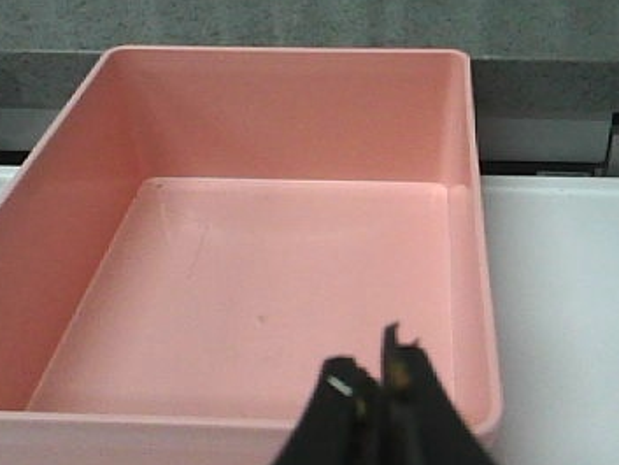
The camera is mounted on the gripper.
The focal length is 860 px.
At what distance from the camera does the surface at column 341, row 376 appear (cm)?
about 10.7 cm
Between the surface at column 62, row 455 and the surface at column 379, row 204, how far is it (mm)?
about 308 mm
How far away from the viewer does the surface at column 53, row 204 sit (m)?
about 0.486 m
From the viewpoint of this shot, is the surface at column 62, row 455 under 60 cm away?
yes
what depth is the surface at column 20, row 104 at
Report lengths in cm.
about 62.5 cm
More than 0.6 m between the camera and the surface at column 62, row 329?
no
